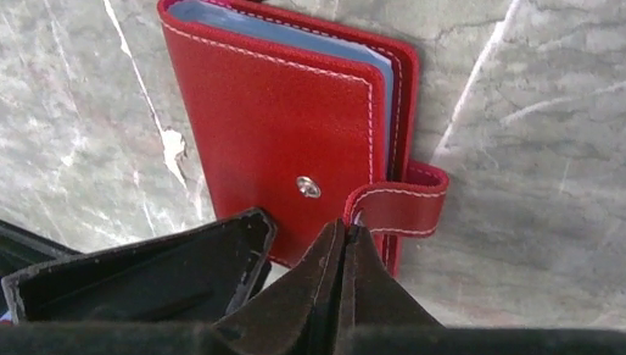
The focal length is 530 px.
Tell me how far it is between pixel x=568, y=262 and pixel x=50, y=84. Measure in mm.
224
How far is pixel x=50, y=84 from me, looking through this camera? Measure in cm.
24.5
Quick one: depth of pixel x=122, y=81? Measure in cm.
21.5
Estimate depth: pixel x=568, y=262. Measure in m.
0.156
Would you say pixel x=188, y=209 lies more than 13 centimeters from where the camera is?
yes
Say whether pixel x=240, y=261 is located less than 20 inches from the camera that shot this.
yes
